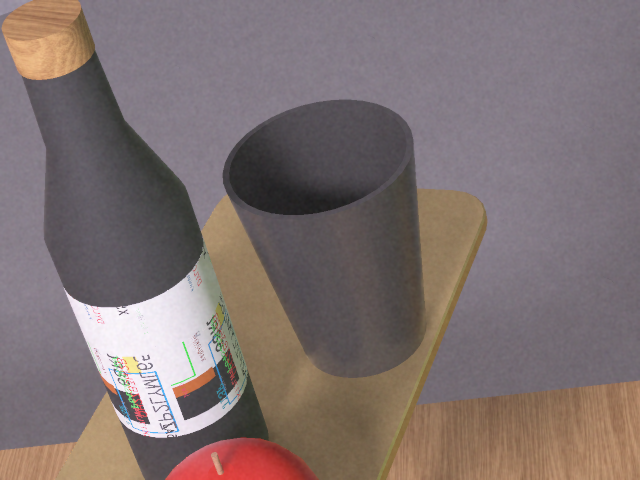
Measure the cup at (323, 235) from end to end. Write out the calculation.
Physical size: about 12.6 cm
Edge pixels: (314, 103), (333, 375)
Size in the image = sqrt((333 - 314)^2 + (375 - 103)^2) = 273 px
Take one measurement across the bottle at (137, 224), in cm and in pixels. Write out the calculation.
Physical size: about 5.8 cm
Edge pixels: (51, 257), (191, 204)
Size in the image = sqrt((191 - 51)^2 + (257 - 204)^2) = 150 px
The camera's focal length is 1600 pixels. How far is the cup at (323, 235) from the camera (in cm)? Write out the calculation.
Distance = focal length * physical size / size in the image = 1600 * 12.6 / 273 = 73.8 cm
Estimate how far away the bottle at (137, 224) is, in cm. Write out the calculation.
Distance = focal length * physical size / size in the image = 1600 * 5.8 / 150 = 61.9 cm
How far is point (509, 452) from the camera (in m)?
1.078
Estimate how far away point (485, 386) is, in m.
2.112
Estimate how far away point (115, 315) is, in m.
0.633
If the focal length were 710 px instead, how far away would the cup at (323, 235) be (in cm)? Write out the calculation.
Distance = focal length * physical size / size in the image = 710 * 12.6 / 273 = 32.8 cm
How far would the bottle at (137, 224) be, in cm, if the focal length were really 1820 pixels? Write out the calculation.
Distance = focal length * physical size / size in the image = 1820 * 5.8 / 150 = 70.4 cm
